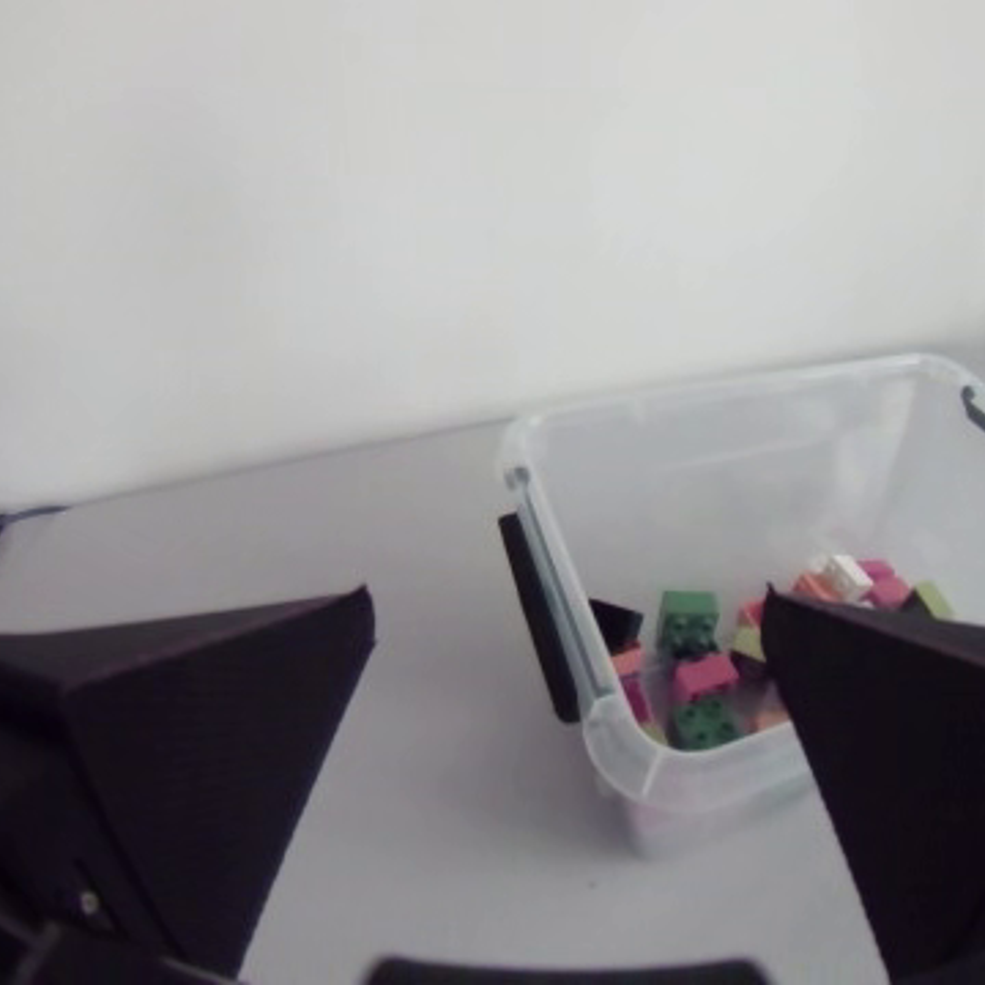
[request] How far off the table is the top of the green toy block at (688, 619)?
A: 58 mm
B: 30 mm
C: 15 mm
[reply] A: 58 mm
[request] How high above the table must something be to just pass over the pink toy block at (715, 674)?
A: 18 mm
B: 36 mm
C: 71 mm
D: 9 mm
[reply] B: 36 mm
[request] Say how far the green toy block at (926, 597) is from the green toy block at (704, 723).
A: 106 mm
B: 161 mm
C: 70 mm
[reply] B: 161 mm
